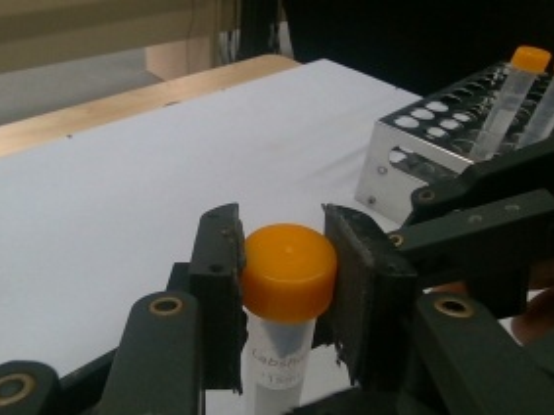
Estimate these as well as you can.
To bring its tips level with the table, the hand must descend 13.9cm.
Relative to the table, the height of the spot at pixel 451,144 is 7.3cm.
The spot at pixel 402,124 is 7.3cm above the table.
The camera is 21.3cm above the table.
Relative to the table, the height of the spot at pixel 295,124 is 0.0cm.
